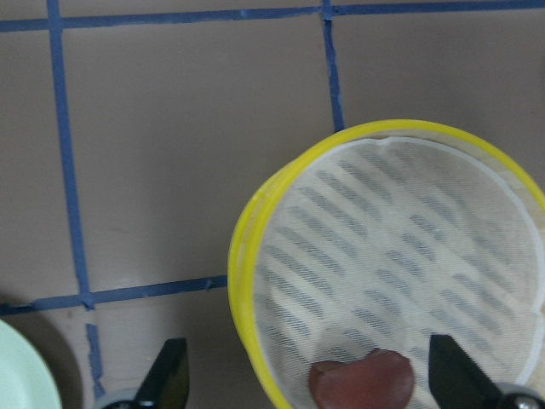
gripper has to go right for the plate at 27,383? no
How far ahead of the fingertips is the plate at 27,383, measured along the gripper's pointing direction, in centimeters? 15.5
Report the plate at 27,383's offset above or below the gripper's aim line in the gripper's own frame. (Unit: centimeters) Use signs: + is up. -11.0
